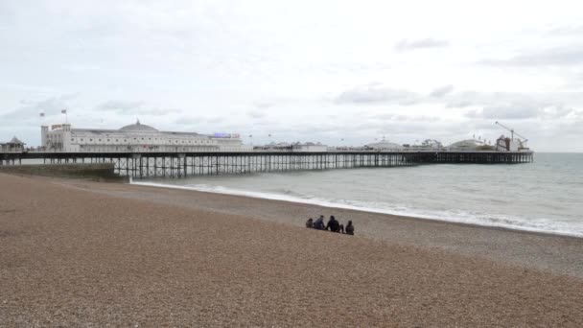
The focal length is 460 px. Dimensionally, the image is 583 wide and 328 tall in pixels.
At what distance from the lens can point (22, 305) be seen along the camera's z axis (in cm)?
538

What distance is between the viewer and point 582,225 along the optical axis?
17078 mm

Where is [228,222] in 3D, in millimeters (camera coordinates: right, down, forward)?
(-1680, 1577, 12211)

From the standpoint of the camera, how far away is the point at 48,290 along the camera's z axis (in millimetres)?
5988

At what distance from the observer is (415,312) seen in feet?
18.8

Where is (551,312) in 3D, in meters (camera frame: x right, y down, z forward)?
(3.38, 1.92, 5.93)

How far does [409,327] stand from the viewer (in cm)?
523

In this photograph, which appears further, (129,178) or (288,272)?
(129,178)

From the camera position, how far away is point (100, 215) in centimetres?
1257

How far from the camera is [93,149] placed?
1854 inches

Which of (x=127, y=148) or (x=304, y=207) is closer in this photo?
(x=304, y=207)

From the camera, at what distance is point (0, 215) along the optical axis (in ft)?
39.4

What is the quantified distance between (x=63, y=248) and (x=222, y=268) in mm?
3225

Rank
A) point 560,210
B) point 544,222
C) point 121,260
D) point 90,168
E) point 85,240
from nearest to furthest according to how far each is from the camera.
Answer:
point 121,260, point 85,240, point 544,222, point 560,210, point 90,168

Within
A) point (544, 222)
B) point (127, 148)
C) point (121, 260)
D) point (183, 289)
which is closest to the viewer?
point (183, 289)

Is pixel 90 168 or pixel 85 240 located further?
pixel 90 168

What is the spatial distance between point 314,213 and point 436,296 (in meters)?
12.4

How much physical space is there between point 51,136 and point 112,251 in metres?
50.9

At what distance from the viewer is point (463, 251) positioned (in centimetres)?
1145

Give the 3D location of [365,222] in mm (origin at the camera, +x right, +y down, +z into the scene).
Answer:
(2655, 2107, 16312)

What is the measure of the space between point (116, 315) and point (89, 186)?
24111 millimetres

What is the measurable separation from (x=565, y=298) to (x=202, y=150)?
49.9m

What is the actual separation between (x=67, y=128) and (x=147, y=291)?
50895 mm
